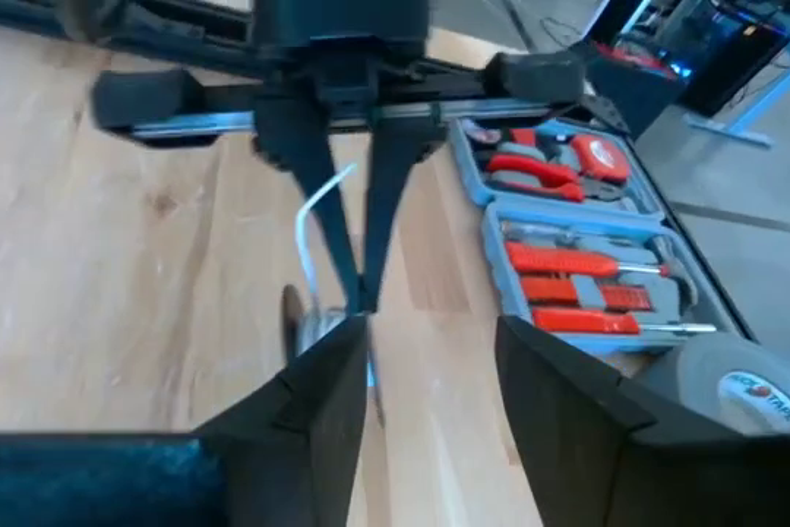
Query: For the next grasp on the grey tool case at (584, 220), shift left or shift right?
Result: right
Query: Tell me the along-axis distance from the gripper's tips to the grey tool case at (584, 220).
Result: 29.0 cm
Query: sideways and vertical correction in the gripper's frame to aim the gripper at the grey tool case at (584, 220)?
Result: 15.3 cm right / 5.2 cm down
